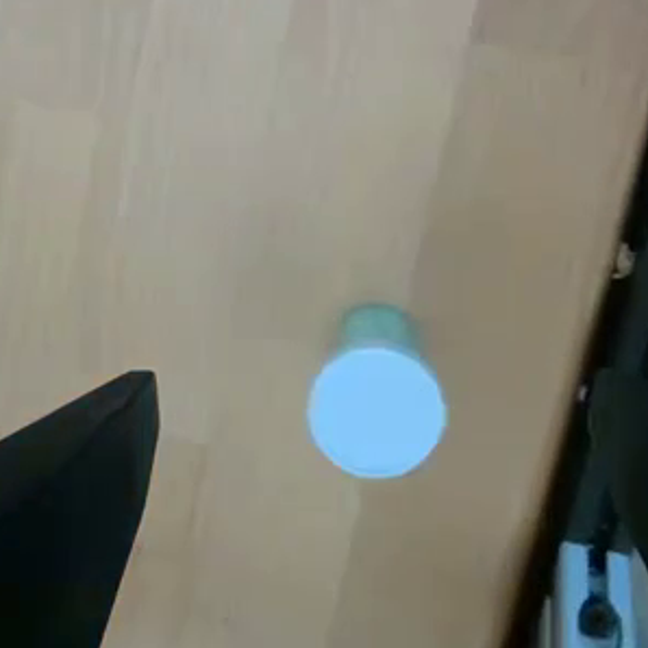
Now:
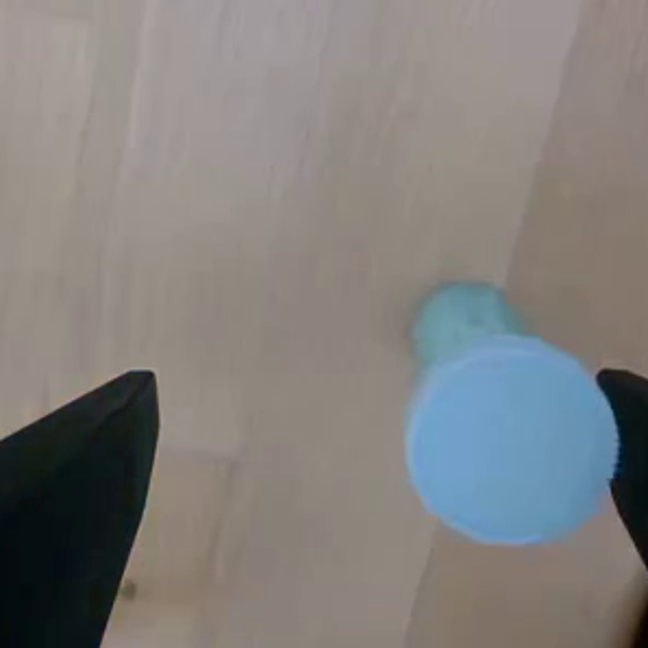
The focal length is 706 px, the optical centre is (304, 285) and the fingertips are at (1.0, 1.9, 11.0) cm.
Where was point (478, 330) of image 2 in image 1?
[383, 341]
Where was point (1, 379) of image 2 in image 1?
[22, 380]
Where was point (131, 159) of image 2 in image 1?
[124, 210]
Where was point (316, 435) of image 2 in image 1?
[268, 426]
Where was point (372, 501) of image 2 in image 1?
[311, 477]
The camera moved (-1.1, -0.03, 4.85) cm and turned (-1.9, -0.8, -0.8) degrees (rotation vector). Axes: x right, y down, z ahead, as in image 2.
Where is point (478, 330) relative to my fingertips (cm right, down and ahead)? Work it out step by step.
Same point in image 1: (383, 341)
Lens distortion: small
Without the rotation = (383, 341) rotated by (1.9, 0.8, 0.8) degrees = (392, 319)
Shift in x = 392 - 478 = -86 px
Pixels from centre = 392 - 304 = 88 px
Depth = (focal length * move right - pixels from centre * move ahead) / shift = (706 * (-1.1) - 88 * 4.85) / (-86) = (-776.6 - 426.8) / (-86) = -1203.4 / (-86) = 14.0 cm
Right of the camera = (x - centre x) * depth / focal length = (478 - 304) * 14.0 / 706 = 3.5 cm
Down from the camera = (y - centre y) * depth / focal length = (330 - 285) * 14.0 / 706 = 0.9 cm
From the fingertips = (right, down, depth) - fingertips = (3.5, 0.9, 14.0) - (1.0, 1.9, 11.0) = (2.5, -1.0, 3.0) cm
Between the fingers? no
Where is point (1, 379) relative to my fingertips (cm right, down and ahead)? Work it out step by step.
Same point in image 1: (22, 380)
Lens distortion: small
Without the rotation = (22, 380) rotated by (1.9, 0.8, 0.8) degrees = (33, 352)
Shift in x = 33 - 1 = 32 px
Pixels from centre = 33 - 304 = -271 px
Depth = (focal length * move right - pixels from centre * move ahead) / shift = (706 * (-1.1) - (-271) * 4.85) / 32 = (-776.6 - (-1314.35)) / 32 = 537.75 / 32 = 16.8 cm
Right of the camera = (x - centre x) * depth / focal length = (1 - 304) * 16.8 / 706 = -7.2 cm
Down from the camera = (y - centre y) * depth / focal length = (379 - 285) * 16.8 / 706 = 2.2 cm
From the fingertips = (right, down, depth) - fingertips = (-7.2, 2.2, 16.8) - (1.0, 1.9, 11.0) = (-8.2, 0.3, 5.8) cm
Between the fingers? no
